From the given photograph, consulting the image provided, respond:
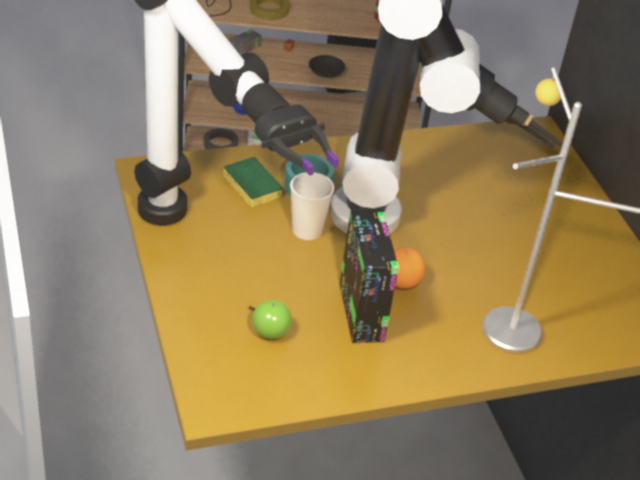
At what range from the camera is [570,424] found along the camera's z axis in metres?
2.727

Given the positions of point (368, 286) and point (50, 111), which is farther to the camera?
point (50, 111)

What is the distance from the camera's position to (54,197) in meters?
3.657

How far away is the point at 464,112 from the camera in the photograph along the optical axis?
421.7 centimetres

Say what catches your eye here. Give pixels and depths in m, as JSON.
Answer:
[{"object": "cup", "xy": [310, 204], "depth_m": 2.178}, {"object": "sponge", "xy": [252, 181], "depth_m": 2.326}]

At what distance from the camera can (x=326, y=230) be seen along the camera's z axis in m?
2.277

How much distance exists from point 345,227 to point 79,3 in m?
2.615

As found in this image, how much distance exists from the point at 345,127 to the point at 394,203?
1.206 m

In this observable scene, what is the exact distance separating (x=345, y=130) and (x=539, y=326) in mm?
1471

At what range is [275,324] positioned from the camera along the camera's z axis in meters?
2.007

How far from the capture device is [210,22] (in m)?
1.990

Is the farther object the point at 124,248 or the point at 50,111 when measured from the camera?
the point at 50,111

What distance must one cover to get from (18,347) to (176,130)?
2.135 feet

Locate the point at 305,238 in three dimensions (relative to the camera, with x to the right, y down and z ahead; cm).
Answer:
(-2.8, -0.3, 224.8)

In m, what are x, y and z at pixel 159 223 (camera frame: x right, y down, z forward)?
(-0.306, -0.031, 2.232)

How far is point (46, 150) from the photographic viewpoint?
12.556ft

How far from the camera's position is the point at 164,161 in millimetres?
2160

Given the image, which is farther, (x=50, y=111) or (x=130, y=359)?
(x=50, y=111)
